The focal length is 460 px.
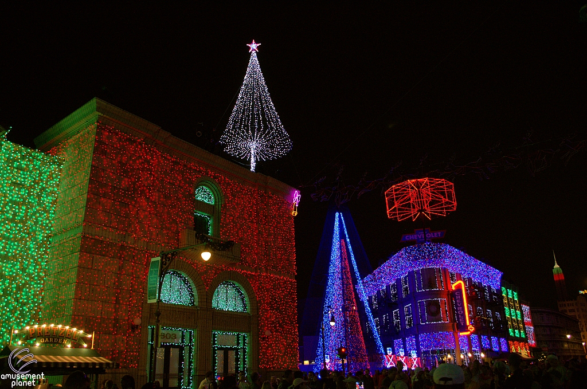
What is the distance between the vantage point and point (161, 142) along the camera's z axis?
877 inches

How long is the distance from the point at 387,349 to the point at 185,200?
138ft

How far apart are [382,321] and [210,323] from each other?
143 ft

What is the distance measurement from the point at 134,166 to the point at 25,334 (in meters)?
7.99

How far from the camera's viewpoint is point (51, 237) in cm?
1911

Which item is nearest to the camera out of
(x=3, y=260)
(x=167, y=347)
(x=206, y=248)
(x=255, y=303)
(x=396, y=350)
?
(x=206, y=248)

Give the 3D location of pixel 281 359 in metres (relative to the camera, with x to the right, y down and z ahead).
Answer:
(-0.65, 9.09, 25.08)

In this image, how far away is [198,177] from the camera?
24.0 meters

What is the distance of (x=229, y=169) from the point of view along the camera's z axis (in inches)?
1011

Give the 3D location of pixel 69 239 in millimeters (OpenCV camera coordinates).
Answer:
(-9067, 1811, 18453)

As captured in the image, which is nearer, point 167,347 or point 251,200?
point 167,347

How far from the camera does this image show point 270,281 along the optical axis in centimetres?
2616

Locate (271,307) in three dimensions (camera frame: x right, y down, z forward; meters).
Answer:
(-1.25, 6.40, 25.70)

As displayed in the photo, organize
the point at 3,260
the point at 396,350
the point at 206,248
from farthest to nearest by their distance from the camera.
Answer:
the point at 396,350 → the point at 3,260 → the point at 206,248

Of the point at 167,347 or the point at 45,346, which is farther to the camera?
the point at 167,347

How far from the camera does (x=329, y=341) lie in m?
34.6

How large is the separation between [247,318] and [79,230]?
9.98 meters

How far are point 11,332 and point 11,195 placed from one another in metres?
5.37

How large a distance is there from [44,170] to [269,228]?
1243cm

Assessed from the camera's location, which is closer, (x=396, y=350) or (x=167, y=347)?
(x=167, y=347)

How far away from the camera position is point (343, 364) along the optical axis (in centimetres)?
2328

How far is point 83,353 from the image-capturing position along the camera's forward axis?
16.2 metres

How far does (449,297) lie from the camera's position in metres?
51.2
